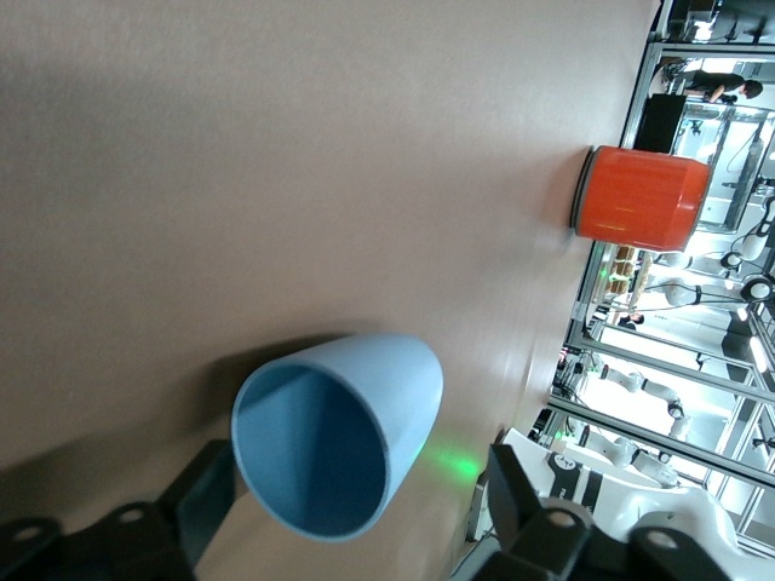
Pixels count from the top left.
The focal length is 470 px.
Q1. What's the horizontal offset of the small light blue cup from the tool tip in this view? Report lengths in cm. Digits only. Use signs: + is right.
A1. -2.2

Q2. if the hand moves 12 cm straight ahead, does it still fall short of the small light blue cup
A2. No

